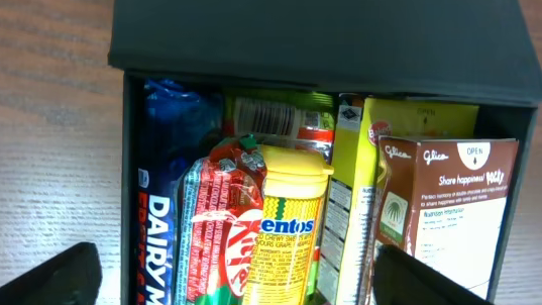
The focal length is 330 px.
Tell me how the hand must move, in its own frame, to be at the blue packet. Give it in inches. Left by 1.0 inches, up by 0.3 inches and forward by 2.8 inches
Tell me whether the lid @ (377, 27) sits left of the fingers. No
Looking at the wrist camera feed, what's the up/down separation between the lid @ (377, 27) and the gripper's pointing line? Give it in inches. Up by 2.2 inches
